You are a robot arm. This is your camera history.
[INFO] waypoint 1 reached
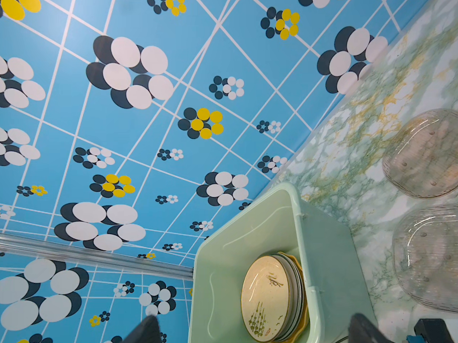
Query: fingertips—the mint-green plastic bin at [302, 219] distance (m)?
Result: about 0.30 meters
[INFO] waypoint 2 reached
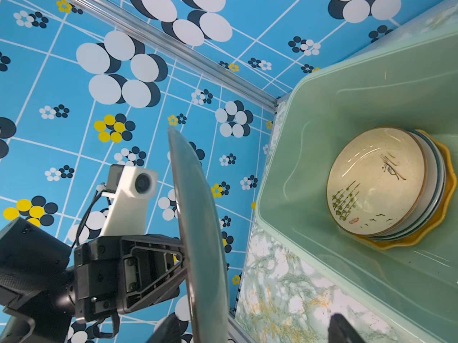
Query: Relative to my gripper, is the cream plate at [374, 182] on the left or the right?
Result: right
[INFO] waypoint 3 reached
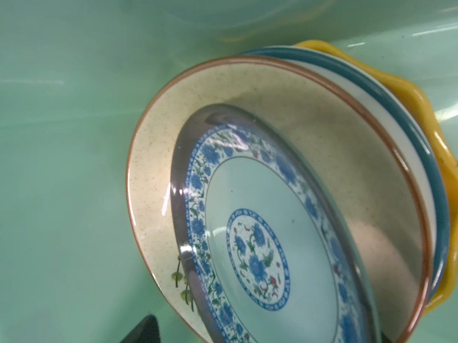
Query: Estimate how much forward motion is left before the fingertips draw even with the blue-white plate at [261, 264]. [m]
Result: about 0.05 meters
